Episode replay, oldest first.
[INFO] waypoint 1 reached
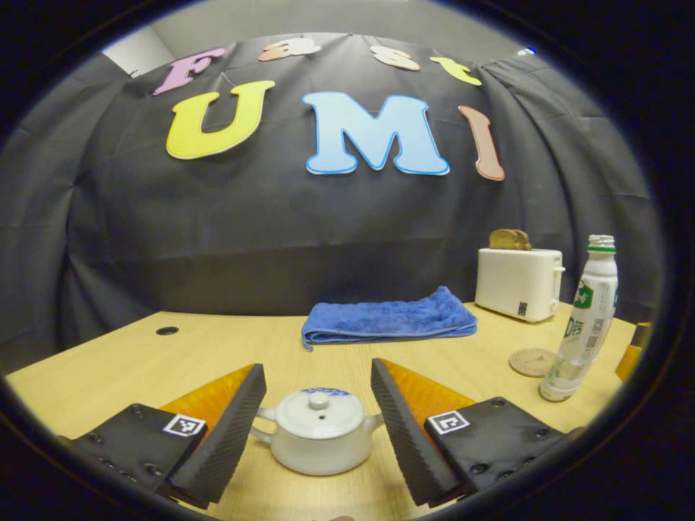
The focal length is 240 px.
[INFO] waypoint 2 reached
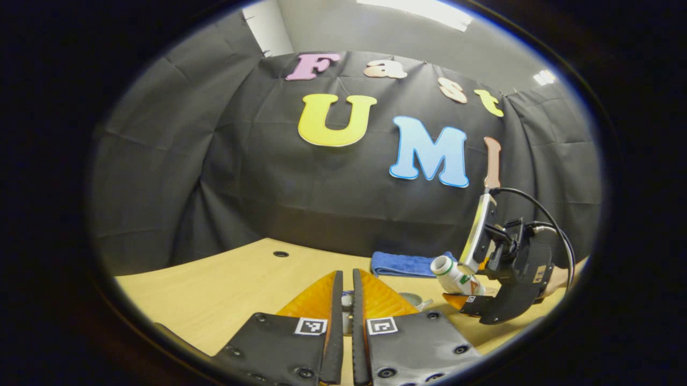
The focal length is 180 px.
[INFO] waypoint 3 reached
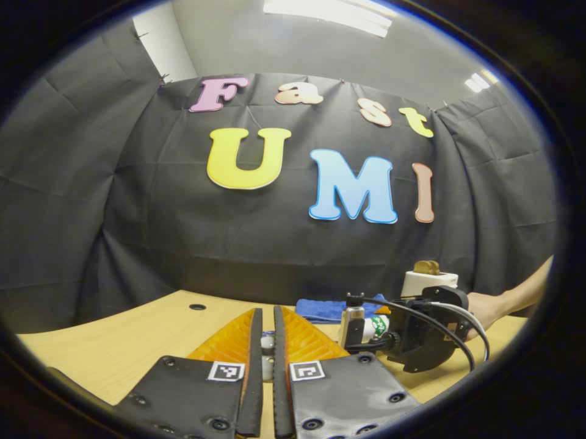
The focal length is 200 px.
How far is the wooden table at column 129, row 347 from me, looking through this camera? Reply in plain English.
The camera is separated from the wooden table at column 129, row 347 by 198 mm.
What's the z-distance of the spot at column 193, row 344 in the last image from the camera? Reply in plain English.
From the lens, the spot at column 193, row 344 in the last image is about 310 mm away.
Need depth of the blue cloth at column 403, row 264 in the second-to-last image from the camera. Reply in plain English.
Along the camera's viewing axis, the blue cloth at column 403, row 264 in the second-to-last image is 559 mm out.
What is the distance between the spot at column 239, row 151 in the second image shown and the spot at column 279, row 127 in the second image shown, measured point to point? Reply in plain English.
The spot at column 239, row 151 in the second image shown and the spot at column 279, row 127 in the second image shown are 231 mm apart.
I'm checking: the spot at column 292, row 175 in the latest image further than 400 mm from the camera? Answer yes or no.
Yes.
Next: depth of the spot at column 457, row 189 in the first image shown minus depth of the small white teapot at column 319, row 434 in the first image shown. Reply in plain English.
Along the optical axis, the spot at column 457, row 189 in the first image shown lies beyond the small white teapot at column 319, row 434 in the first image shown by 478 mm.
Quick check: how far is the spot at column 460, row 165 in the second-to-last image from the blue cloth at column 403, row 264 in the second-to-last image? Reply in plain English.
The distance from the spot at column 460, row 165 in the second-to-last image to the blue cloth at column 403, row 264 in the second-to-last image is 559 mm.
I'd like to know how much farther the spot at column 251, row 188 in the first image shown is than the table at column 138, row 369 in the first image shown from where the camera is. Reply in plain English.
With the table at column 138, row 369 in the first image shown set to zero depth, the spot at column 251, row 188 in the first image shown sits at 308 mm.
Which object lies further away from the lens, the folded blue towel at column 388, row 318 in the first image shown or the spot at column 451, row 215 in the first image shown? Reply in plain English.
Between the folded blue towel at column 388, row 318 in the first image shown and the spot at column 451, row 215 in the first image shown, the greater distance from the camera belongs to the spot at column 451, row 215 in the first image shown.
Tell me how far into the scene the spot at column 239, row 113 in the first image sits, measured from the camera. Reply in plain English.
The spot at column 239, row 113 in the first image has a depth from the camera of 499 mm.
